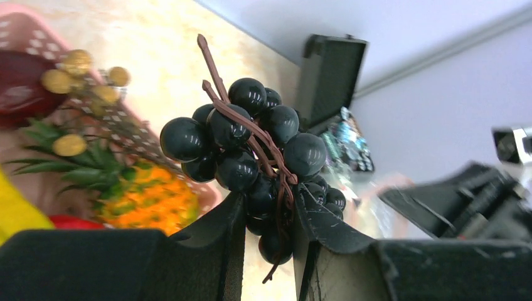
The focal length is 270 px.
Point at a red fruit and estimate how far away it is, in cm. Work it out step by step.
Position in the image: (28, 101)
Edges: (33, 55), (33, 117)
Span in the image = 117 - 55 = 62 px
True span ≈ 5.9 cm
Depth = focal length * true span / span in the image = 270 * 5.9 / 62 = 25.7 cm
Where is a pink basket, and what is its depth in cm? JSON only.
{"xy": [28, 37], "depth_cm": 26.5}
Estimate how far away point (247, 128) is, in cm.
10.7
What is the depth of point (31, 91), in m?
0.248
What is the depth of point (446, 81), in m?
0.874
